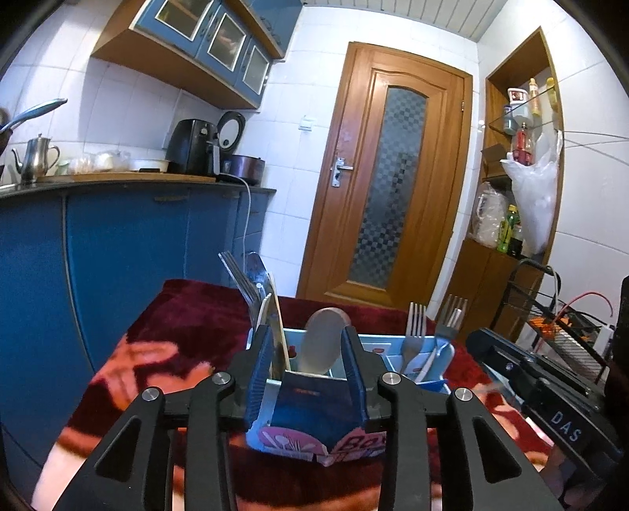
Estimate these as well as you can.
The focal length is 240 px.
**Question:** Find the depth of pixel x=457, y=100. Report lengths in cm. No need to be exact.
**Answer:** About 105 centimetres.

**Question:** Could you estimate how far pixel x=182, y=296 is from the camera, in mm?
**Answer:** About 392 millimetres.

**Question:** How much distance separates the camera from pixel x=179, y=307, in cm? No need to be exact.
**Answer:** About 36 centimetres.

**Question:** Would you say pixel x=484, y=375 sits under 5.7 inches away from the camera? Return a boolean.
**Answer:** False

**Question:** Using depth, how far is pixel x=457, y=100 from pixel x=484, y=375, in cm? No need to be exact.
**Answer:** About 161 centimetres.

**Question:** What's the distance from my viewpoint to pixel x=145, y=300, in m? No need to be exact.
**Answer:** About 0.64 metres.

